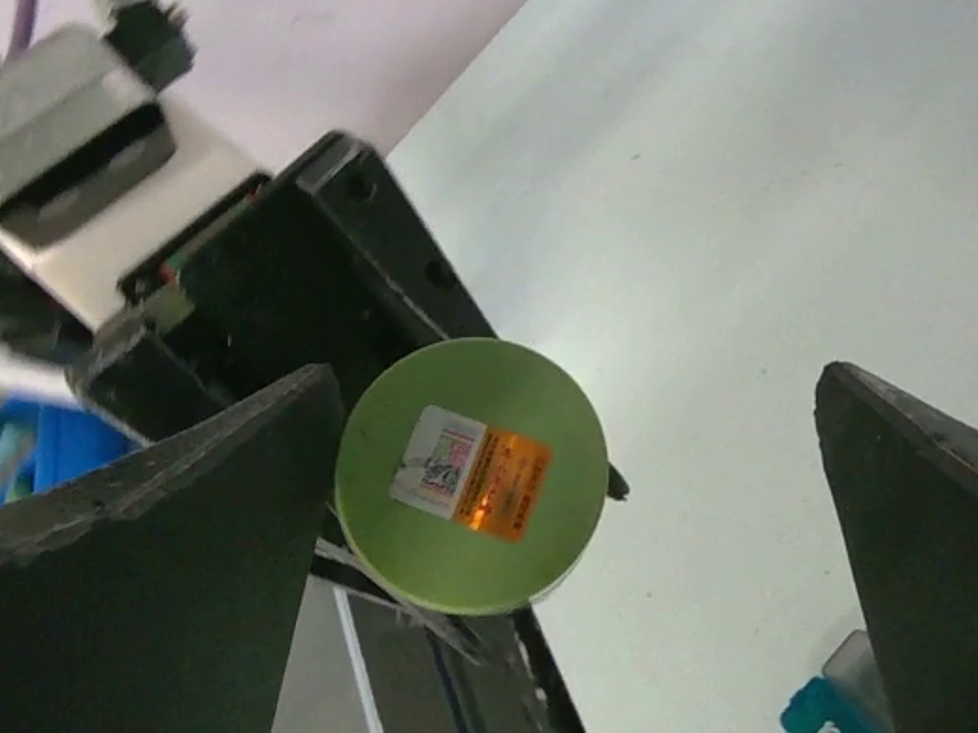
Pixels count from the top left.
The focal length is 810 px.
1. To grasp the green-labelled container at (472, 464), what opening width is needed? No need to be exact. Tell me briefly.
Something like 0.05 m.
